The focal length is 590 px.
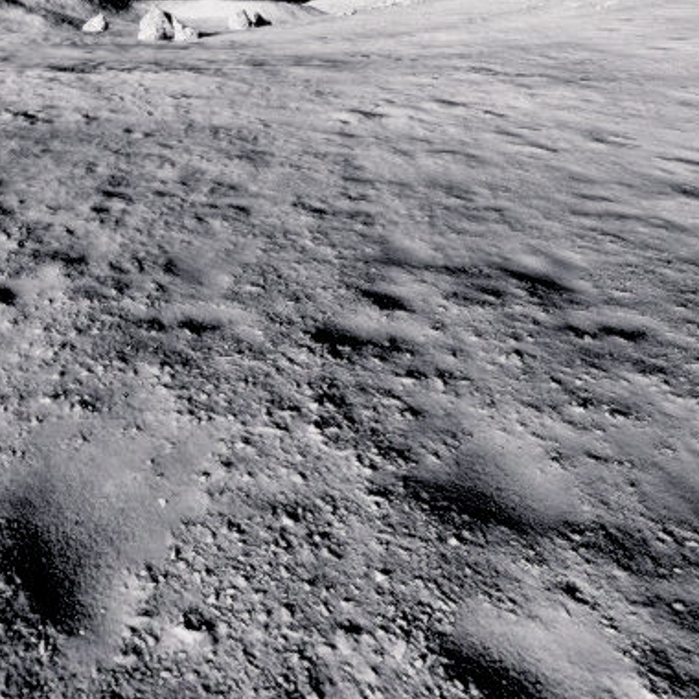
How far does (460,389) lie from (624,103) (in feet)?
54.8

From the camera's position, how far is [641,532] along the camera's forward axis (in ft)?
12.2

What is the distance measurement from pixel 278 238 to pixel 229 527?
515cm

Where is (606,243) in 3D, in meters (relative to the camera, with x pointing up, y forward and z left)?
(1.49, 8.26, -3.45)

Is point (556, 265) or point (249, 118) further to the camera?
point (249, 118)

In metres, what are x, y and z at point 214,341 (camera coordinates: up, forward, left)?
(0.10, 5.37, 1.27)

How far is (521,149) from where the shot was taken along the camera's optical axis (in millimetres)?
13216

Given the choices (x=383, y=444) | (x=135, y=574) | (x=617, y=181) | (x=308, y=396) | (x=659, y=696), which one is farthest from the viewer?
(x=617, y=181)

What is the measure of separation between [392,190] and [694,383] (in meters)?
6.31

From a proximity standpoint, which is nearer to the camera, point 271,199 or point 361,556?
point 361,556

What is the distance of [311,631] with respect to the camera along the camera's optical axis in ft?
9.79

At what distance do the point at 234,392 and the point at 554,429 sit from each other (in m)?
2.43

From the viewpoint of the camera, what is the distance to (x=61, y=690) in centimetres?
263

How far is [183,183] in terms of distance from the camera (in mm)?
10317

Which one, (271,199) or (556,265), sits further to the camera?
(271,199)

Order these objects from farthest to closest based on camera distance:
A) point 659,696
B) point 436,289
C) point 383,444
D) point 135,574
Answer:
point 436,289, point 383,444, point 135,574, point 659,696

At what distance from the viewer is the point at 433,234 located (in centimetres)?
833

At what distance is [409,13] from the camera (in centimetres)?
4962

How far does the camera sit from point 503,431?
14.7 feet

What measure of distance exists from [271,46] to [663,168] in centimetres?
3883

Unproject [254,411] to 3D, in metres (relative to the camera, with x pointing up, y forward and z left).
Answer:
(-0.45, 4.49, 0.74)

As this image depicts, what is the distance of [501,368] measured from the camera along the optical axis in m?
5.26

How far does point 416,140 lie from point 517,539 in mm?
12006
